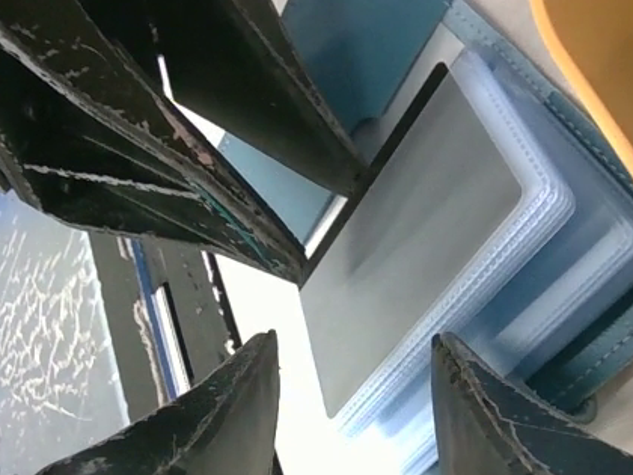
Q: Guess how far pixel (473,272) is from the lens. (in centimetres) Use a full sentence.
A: Pixel (473,272) lies at roughly 13.7 cm from the camera.
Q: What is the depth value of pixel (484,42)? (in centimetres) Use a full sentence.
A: Pixel (484,42) is at a depth of 16.7 cm.
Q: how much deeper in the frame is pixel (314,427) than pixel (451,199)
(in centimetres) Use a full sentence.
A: Pixel (314,427) is more remote from the camera than pixel (451,199) by 8.0 cm.
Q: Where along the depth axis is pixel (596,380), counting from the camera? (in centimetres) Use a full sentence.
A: Pixel (596,380) appears at a camera distance of 13.5 cm.
